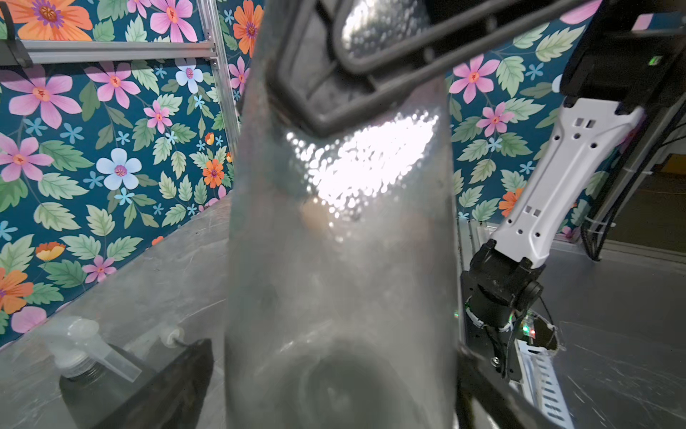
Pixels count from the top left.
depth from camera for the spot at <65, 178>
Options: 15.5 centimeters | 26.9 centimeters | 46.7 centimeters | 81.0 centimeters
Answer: 46.7 centimeters
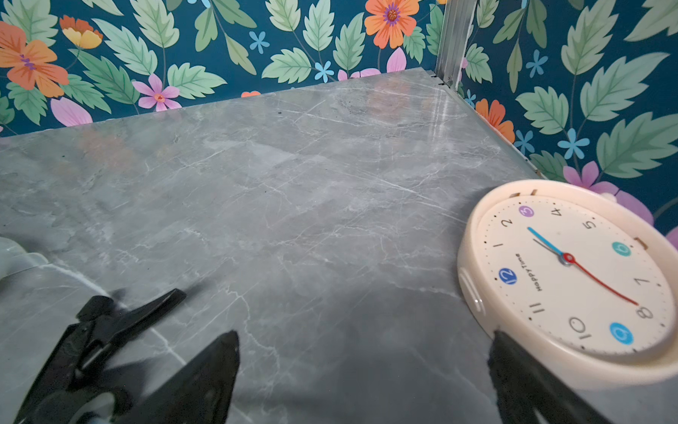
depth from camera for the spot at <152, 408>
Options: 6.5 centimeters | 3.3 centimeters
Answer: 6.5 centimeters
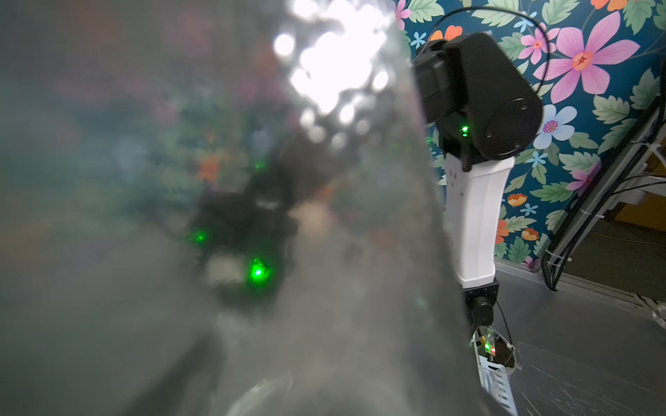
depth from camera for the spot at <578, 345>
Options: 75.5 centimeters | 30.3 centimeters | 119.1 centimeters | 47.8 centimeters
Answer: 47.8 centimeters
